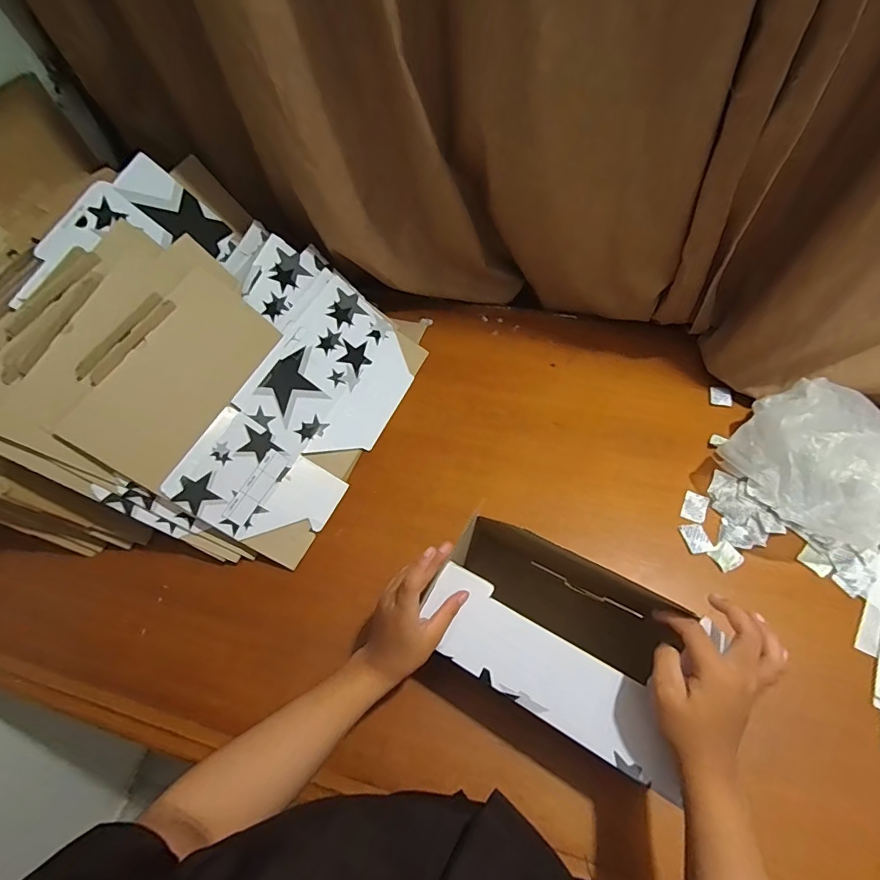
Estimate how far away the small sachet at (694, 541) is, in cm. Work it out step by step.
Edges: (688, 524), (704, 554)
Actual span ~ 4.5 cm
Span in the image = sqrt((704 - 688)**2 + (554 - 524)**2) = 34 px
Focal length ~ 460 px
Depth = focal length * actual span / span in the image = 460 * 4.5 / 34 = 60.9 cm
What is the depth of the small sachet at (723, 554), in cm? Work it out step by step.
Edges: (714, 545), (737, 568)
Actual span ~ 4.2 cm
Span in the image = sqrt((737 - 714)**2 + (568 - 545)**2) = 33 px
Depth = focal length * actual span / span in the image = 460 * 4.2 / 33 = 58.5 cm
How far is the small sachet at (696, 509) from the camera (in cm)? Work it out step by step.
Edges: (698, 494), (690, 522)
Actual span ~ 4.1 cm
Span in the image = sqrt((698 - 690)**2 + (522 - 494)**2) = 29 px
Depth = focal length * actual span / span in the image = 460 * 4.1 / 29 = 65.0 cm
